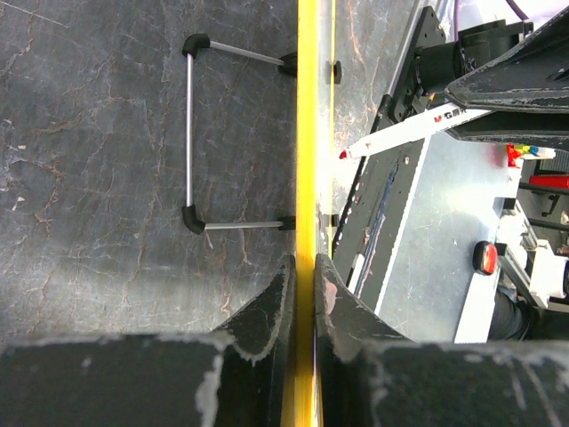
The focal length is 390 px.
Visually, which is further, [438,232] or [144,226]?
[438,232]

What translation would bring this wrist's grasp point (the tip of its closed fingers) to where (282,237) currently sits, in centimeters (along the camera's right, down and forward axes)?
(-1.0, 0.5, 23.9)

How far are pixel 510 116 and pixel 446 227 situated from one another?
0.538m

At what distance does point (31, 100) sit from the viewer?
242mm

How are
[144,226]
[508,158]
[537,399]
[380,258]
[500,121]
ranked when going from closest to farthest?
[537,399] < [500,121] < [144,226] < [380,258] < [508,158]

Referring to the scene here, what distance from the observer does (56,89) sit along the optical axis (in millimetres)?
251

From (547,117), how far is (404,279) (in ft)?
1.453

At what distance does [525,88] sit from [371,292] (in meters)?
0.392

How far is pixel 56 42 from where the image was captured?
0.249m

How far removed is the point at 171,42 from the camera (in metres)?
0.299

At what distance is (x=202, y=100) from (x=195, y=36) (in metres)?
0.048

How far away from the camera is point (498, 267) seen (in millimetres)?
845

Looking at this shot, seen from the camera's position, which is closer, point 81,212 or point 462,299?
point 81,212

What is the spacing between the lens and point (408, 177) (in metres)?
0.549

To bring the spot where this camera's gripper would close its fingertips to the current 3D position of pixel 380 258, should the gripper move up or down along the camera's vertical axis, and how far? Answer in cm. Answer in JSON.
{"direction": "down", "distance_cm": 4.1}

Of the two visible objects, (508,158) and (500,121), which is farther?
(508,158)

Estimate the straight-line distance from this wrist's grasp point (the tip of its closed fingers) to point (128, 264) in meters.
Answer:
0.184

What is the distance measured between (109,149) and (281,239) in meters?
0.179

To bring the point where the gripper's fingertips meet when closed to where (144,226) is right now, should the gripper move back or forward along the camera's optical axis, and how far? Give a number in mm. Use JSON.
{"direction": "forward", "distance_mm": 144}

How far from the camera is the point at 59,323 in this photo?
10.20 inches

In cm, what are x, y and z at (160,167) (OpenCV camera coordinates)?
(-9.4, -3.5, 29.9)

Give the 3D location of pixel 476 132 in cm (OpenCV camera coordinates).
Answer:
(8.1, -3.4, 15.6)

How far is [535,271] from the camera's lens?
0.961 metres

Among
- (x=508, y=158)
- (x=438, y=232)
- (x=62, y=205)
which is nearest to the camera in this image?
(x=62, y=205)

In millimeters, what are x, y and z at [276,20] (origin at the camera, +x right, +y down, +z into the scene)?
(-7, -184, 367)

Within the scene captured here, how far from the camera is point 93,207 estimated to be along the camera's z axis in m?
0.269

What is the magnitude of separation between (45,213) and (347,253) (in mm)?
314
